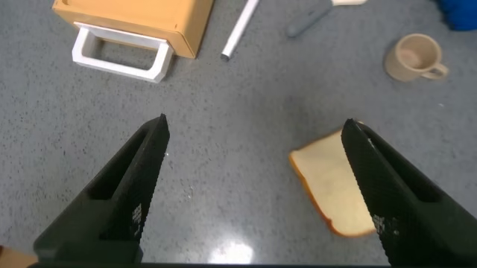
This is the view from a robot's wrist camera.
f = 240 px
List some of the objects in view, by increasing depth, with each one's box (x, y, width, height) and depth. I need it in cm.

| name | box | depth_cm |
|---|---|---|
| orange box with white handle | [53, 0, 160, 83] | 30.9 |
| bread slice | [289, 131, 86, 106] | 32.2 |
| beige mug | [385, 34, 64, 48] | 33.6 |
| gray handled utensil | [286, 0, 81, 37] | 36.3 |
| white marker | [221, 0, 38, 61] | 36.6 |

